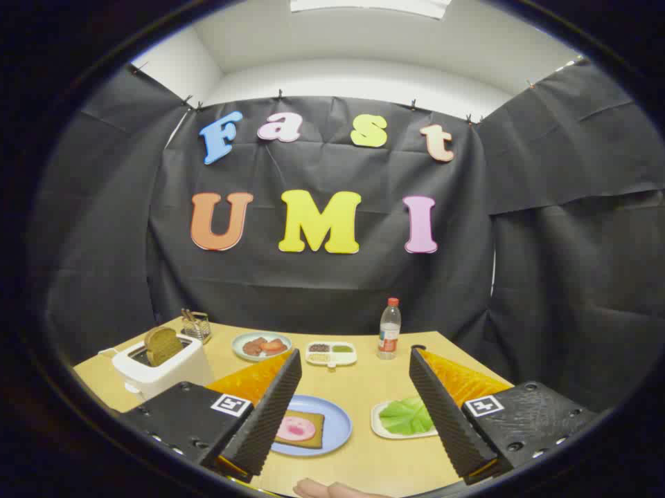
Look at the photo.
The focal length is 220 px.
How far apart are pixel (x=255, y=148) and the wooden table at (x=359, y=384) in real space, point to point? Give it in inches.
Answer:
Just about 48 inches.
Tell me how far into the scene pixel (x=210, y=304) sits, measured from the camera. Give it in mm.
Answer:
Estimated at 920 millimeters.
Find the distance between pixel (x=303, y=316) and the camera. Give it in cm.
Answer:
The depth is 95 centimeters.
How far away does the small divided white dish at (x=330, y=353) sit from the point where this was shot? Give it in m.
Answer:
Estimated at 0.65 meters.
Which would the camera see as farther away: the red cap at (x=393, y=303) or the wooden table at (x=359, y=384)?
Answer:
It would be the red cap.
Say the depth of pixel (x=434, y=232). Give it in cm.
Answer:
I'd estimate 100 centimeters.
